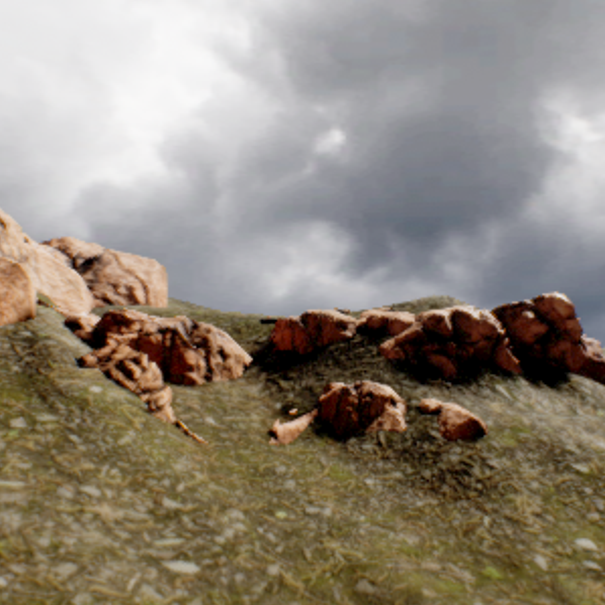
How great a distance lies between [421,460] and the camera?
41728 millimetres

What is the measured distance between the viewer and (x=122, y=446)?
39.1 m

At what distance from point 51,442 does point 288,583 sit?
15415 millimetres

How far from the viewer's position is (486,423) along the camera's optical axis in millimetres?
44914

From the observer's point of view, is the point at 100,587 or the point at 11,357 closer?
the point at 100,587

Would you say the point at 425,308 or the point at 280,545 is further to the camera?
the point at 425,308

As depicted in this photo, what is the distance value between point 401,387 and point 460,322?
877 centimetres

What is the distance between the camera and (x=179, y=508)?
35.3m

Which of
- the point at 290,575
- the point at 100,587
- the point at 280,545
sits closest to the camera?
the point at 100,587

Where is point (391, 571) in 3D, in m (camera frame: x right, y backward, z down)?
(4.39, -31.56, 12.55)

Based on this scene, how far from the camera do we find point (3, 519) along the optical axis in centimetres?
3086

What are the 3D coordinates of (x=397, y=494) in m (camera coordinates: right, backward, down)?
(5.79, -38.80, 11.15)

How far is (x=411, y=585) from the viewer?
100ft

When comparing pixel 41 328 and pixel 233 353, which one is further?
pixel 233 353

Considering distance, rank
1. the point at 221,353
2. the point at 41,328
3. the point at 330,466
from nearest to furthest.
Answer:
the point at 330,466
the point at 41,328
the point at 221,353

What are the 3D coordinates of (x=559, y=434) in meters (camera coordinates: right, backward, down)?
(18.29, -45.15, 9.21)

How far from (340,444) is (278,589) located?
49.9ft

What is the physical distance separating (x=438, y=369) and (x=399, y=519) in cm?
1733

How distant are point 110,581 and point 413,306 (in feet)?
125

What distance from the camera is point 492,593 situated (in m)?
30.4

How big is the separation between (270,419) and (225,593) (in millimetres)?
19551

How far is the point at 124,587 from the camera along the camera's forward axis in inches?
1135

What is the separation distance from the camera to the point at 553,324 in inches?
2339
